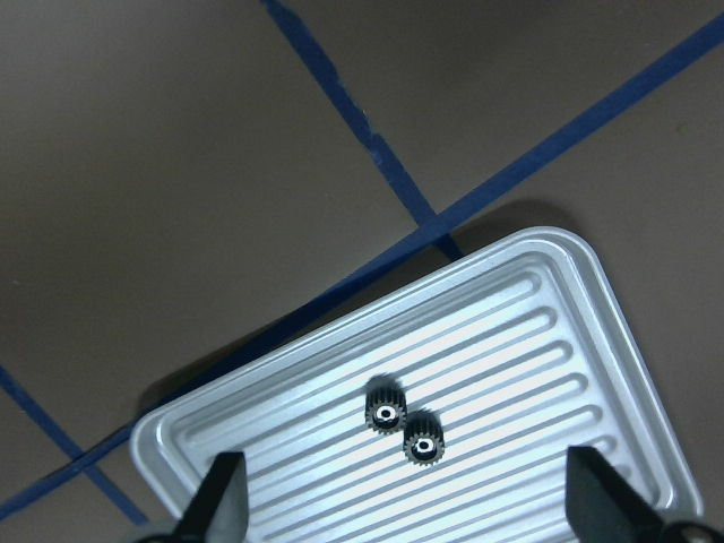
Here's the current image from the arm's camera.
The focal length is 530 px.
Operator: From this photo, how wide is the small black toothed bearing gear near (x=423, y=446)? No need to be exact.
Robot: about 2 centimeters
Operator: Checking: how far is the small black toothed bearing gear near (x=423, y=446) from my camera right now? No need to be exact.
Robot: about 28 centimeters
